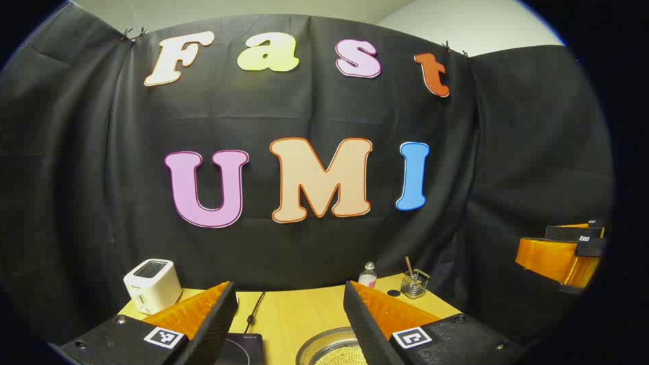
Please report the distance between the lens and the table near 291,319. 0.548 metres
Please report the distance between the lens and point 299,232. 0.716 metres
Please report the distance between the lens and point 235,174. 0.648 metres
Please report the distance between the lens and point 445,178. 0.808 metres
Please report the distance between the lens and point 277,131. 0.674 metres
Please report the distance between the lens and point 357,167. 0.728 metres
